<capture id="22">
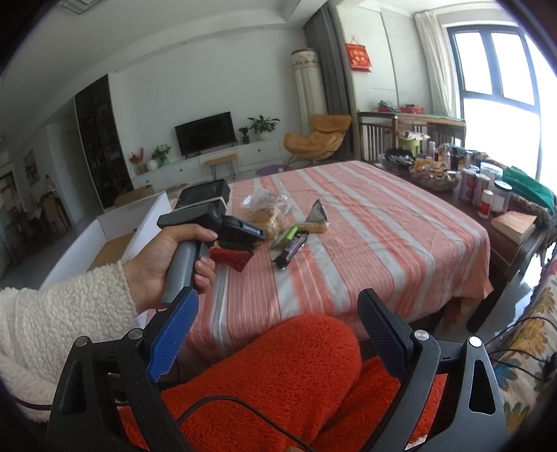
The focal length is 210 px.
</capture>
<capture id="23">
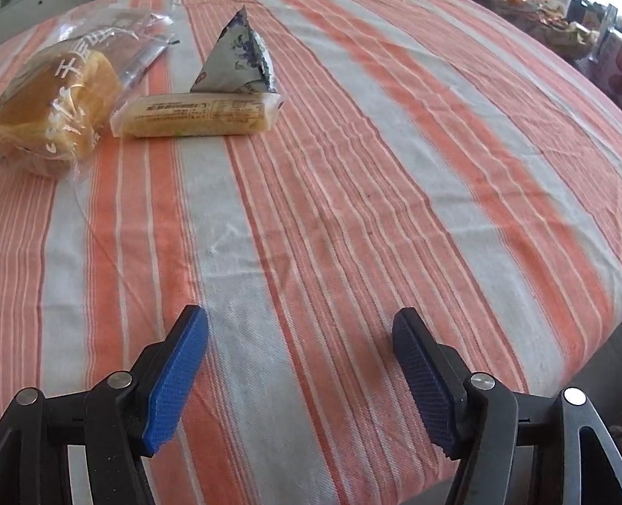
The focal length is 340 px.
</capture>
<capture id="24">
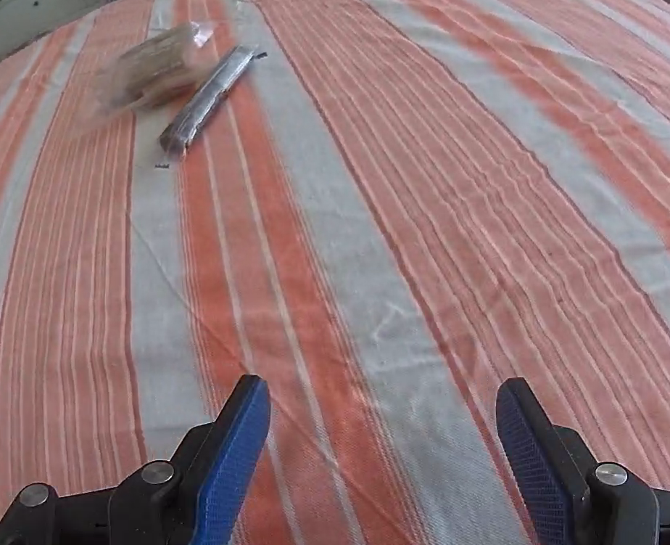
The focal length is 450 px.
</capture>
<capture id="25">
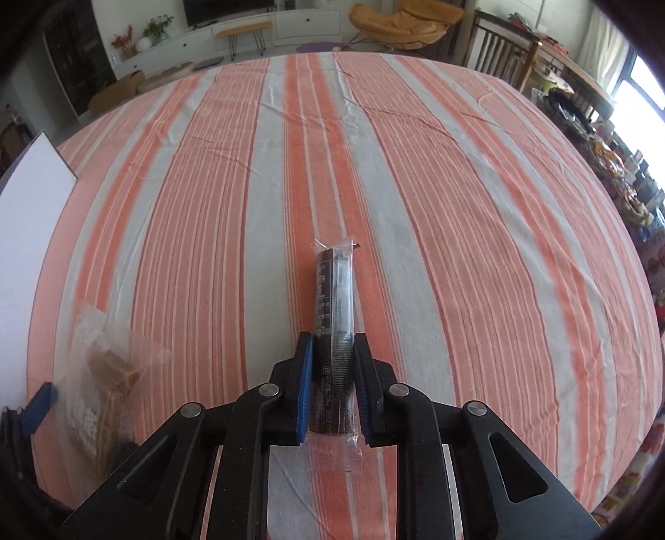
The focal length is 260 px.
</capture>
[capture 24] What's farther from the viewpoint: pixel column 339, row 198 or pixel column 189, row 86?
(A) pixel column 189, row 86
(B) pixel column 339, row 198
(A) pixel column 189, row 86
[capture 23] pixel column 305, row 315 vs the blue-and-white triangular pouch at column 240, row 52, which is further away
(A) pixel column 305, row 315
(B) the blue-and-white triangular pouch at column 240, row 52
(B) the blue-and-white triangular pouch at column 240, row 52
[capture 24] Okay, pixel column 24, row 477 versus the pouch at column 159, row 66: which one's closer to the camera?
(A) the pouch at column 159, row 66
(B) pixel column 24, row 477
(B) pixel column 24, row 477
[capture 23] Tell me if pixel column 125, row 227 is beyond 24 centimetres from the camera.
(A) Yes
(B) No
(B) No
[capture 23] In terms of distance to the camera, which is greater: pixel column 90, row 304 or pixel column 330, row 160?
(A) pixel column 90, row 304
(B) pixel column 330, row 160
(B) pixel column 330, row 160
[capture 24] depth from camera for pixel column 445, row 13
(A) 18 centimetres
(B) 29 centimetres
(B) 29 centimetres
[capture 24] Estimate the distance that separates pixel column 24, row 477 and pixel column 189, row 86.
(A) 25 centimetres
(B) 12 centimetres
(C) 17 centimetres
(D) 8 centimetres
(A) 25 centimetres
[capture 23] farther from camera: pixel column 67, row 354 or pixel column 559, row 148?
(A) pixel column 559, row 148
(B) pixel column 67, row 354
(A) pixel column 559, row 148
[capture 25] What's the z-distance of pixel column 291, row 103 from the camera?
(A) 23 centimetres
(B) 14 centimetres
(A) 23 centimetres
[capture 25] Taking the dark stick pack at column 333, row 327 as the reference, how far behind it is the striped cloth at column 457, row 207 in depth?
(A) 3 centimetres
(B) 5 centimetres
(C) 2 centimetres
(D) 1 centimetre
(B) 5 centimetres
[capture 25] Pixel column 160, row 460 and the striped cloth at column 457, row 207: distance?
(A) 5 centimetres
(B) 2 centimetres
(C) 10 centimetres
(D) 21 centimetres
(D) 21 centimetres
